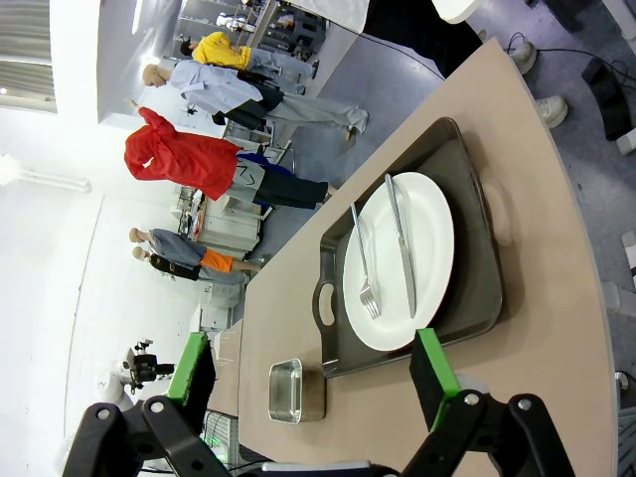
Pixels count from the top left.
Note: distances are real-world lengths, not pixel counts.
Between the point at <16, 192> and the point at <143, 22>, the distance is 308 cm.
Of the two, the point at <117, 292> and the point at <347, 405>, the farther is the point at <117, 292>.
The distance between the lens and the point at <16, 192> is 397 cm.
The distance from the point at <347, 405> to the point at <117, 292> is 500 cm.
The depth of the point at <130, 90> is 428 cm.
